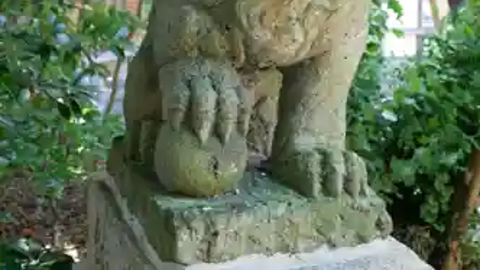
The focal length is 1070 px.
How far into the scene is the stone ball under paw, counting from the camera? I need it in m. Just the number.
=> 1.92
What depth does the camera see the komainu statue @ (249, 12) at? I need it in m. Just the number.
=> 1.97
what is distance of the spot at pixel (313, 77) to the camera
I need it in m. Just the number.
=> 2.09
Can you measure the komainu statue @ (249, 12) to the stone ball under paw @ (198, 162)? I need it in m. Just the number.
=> 0.29
